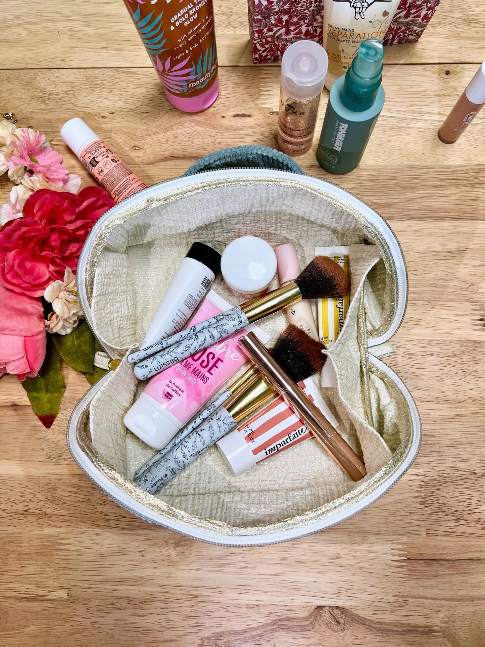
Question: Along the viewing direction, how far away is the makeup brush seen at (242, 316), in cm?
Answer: 36.7

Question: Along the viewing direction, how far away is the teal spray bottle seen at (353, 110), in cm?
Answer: 35.3

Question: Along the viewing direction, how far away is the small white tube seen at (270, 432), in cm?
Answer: 36.8

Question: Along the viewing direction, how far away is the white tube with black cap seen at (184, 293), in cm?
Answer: 37.6

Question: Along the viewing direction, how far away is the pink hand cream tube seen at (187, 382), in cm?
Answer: 36.7

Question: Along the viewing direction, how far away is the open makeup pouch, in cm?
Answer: 37.0

